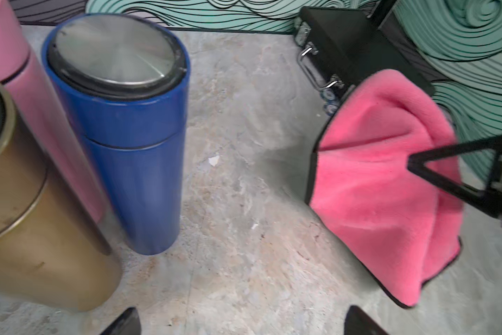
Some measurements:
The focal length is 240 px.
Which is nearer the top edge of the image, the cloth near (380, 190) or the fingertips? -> the cloth near (380, 190)
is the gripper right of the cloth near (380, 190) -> no
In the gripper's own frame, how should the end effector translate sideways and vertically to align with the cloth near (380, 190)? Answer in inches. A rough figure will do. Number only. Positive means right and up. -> 6, -2
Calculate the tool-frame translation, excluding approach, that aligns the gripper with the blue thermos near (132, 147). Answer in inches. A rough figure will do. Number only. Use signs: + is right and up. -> -2, 2
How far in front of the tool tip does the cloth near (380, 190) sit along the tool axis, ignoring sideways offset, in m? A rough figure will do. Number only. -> 0.18
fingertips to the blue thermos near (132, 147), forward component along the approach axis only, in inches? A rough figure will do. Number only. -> 2
